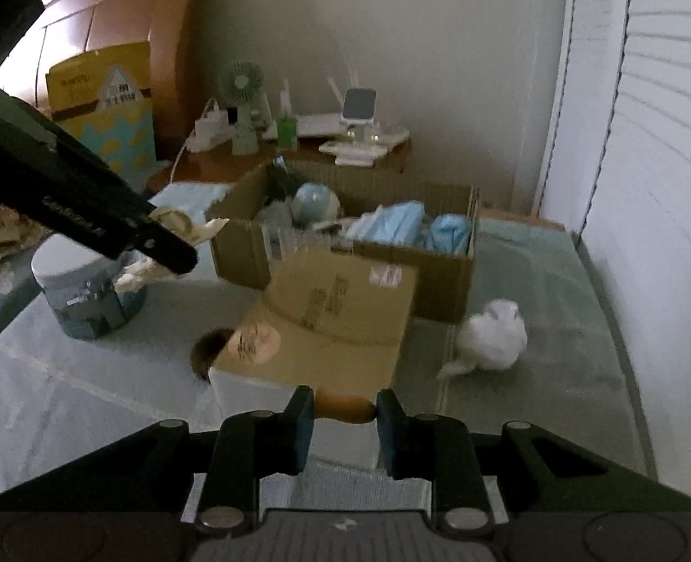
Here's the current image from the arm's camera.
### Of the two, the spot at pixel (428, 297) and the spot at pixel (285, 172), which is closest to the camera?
The spot at pixel (428, 297) is nearer.

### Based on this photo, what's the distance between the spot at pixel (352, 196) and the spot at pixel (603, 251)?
approx 0.289 m

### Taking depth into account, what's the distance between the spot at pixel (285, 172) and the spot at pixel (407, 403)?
Approximately 0.284 m.

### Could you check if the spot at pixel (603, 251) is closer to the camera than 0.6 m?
Yes.

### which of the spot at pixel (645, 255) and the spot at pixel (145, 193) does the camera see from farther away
The spot at pixel (145, 193) is further away.

